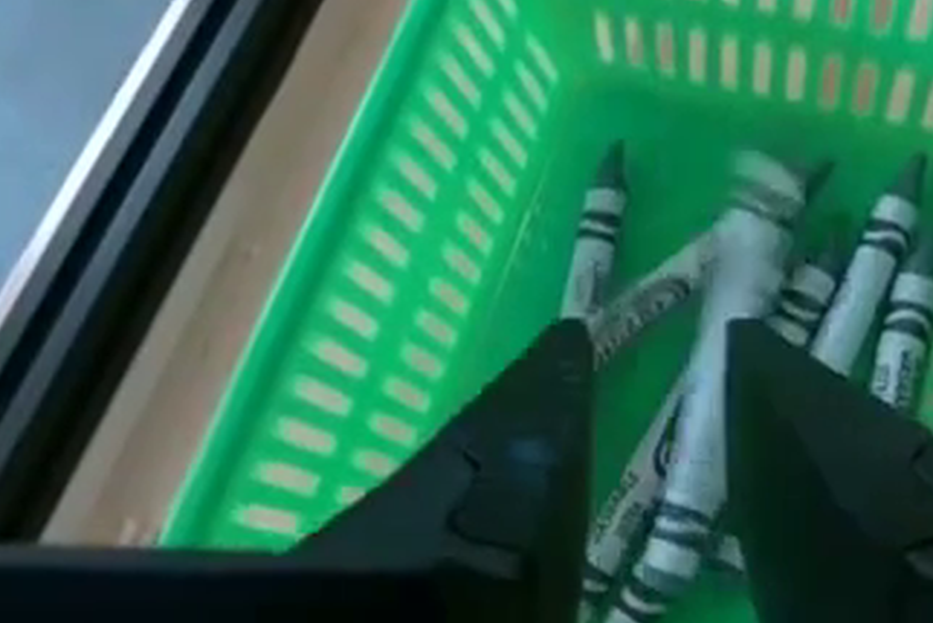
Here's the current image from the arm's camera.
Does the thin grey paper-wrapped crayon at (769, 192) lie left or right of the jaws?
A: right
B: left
A: right
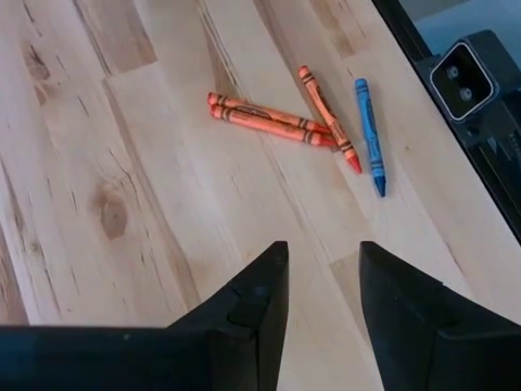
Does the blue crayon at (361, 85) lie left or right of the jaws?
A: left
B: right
B: right
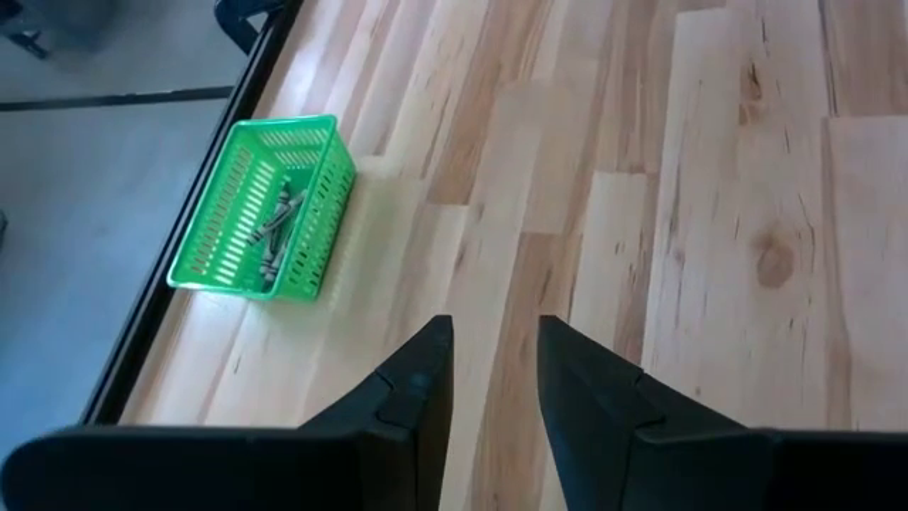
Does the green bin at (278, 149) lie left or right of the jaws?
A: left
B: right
A: left
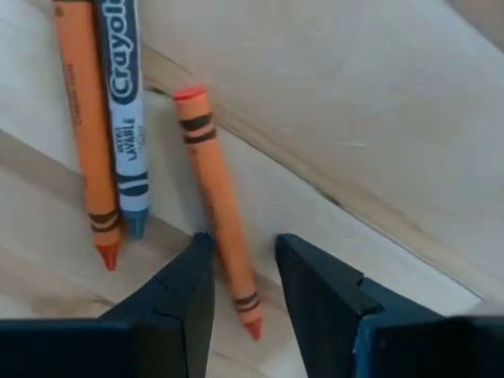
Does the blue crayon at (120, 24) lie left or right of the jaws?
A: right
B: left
B: left
